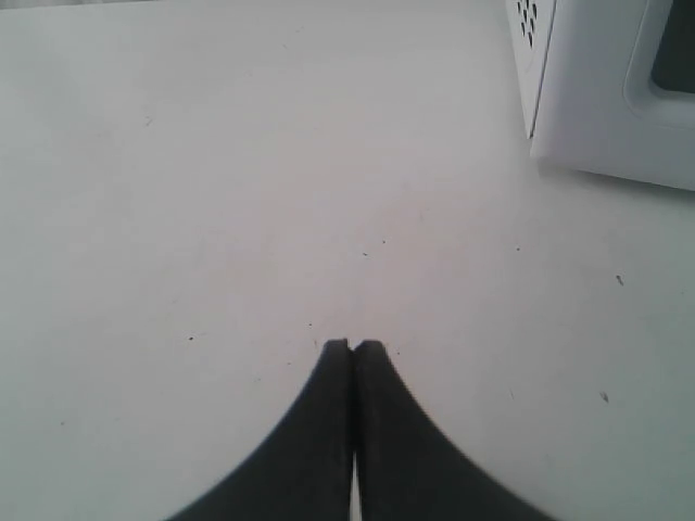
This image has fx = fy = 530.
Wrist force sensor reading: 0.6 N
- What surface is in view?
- A white, speckled tabletop
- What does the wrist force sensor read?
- 0.6 N
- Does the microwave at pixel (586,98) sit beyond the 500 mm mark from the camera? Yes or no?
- No
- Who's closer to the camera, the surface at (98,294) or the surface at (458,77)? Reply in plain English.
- Between the surface at (98,294) and the surface at (458,77), the one that comes first in depth is the surface at (98,294).
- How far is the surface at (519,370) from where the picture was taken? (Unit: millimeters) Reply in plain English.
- Relative to the camera, the surface at (519,370) sits at a depth of 269 mm.
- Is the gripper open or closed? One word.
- Closed
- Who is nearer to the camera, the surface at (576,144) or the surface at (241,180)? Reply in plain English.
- Between the surface at (576,144) and the surface at (241,180), the one that comes first in depth is the surface at (576,144).
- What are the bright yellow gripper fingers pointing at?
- The gripper fingers are black, not yellow, and they point at an empty area of the surface.
